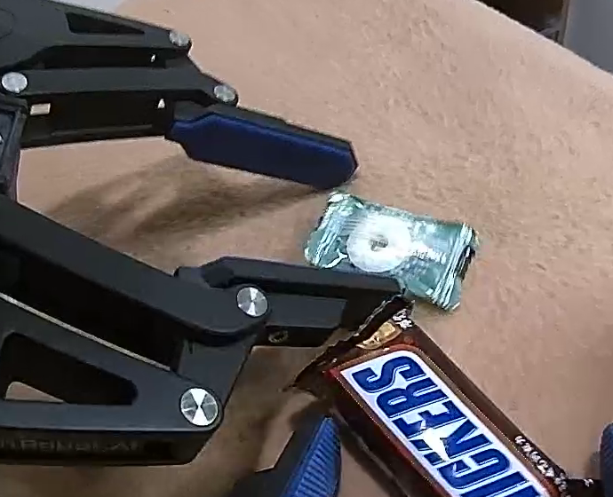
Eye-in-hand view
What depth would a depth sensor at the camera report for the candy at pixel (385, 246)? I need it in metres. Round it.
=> 0.15 meters
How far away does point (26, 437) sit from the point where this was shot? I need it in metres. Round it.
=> 0.08 meters
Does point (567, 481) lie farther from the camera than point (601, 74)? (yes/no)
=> no
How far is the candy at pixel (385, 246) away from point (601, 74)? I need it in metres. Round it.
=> 0.12 meters
